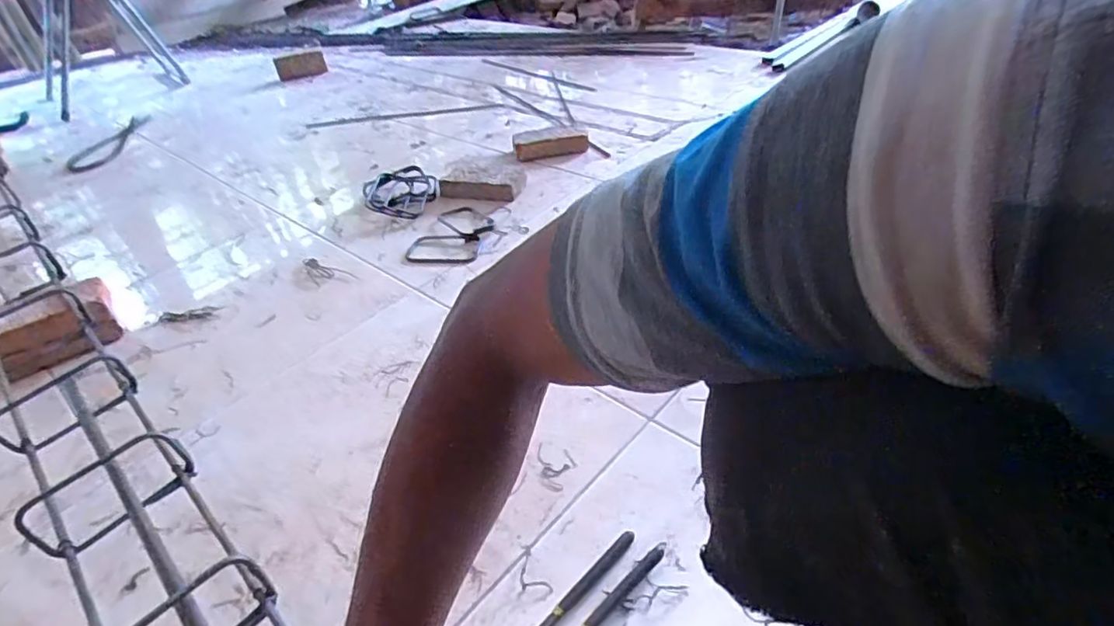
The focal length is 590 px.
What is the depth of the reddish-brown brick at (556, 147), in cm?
145.8
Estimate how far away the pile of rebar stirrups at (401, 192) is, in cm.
131.7
